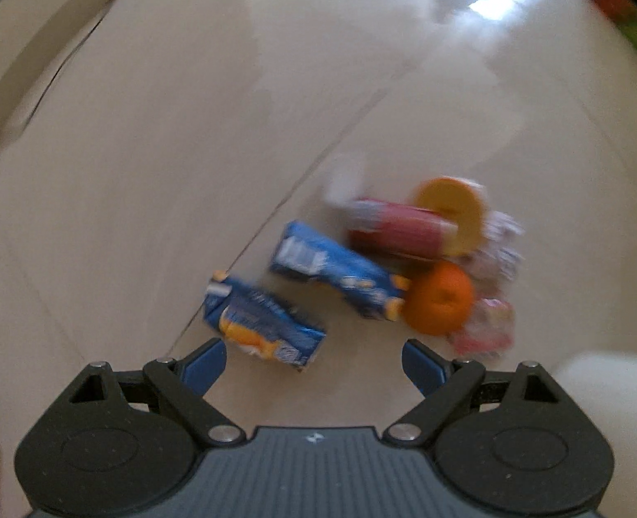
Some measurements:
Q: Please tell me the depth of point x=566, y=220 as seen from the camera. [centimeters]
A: 30.7
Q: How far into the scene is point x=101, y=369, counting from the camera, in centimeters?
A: 7.6
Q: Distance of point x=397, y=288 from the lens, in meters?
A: 0.251
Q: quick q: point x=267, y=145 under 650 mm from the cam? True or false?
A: true
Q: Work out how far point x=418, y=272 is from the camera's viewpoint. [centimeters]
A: 26.0
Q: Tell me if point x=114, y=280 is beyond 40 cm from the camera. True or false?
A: false
